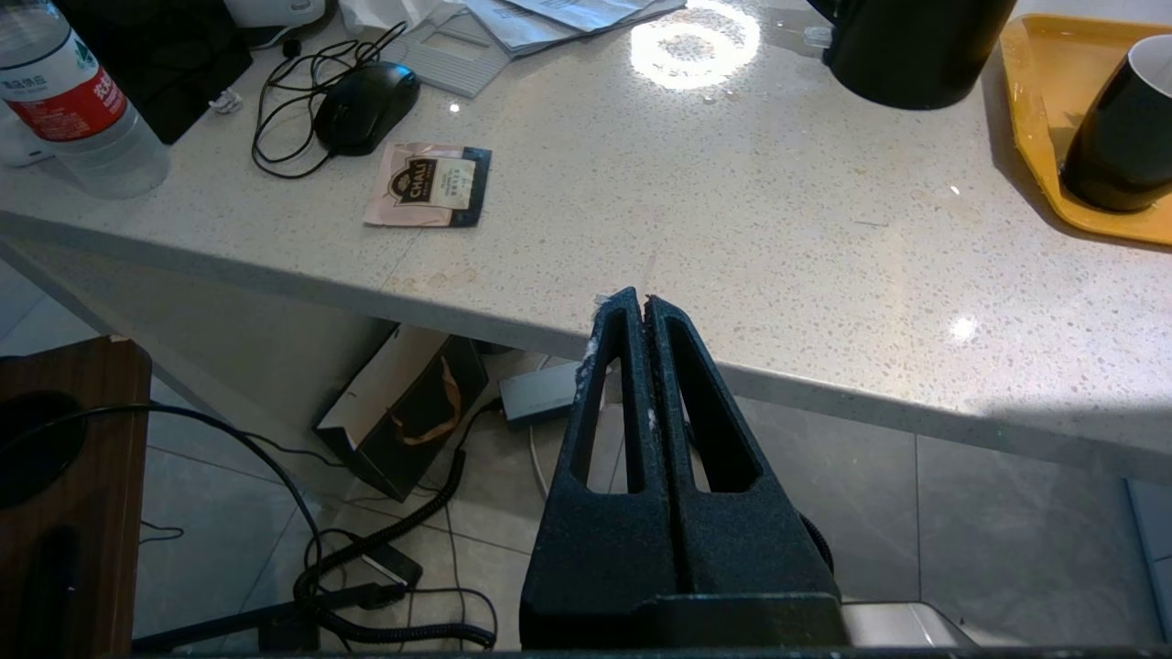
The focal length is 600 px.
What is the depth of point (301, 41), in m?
0.584
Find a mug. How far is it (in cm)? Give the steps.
Position in the image: (1117, 170)
Endpoints: (1116, 70), (1116, 210)
Size in the image = 210 - 70 = 140 px
Physical size ~ 10.3 cm
Distance = focal length * physical size / size in the image = 600 * 10.3 / 140 = 44.1 cm
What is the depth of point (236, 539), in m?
1.168
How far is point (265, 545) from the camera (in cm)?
115.8
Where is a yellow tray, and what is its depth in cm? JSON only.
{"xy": [1064, 51], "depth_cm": 57.3}
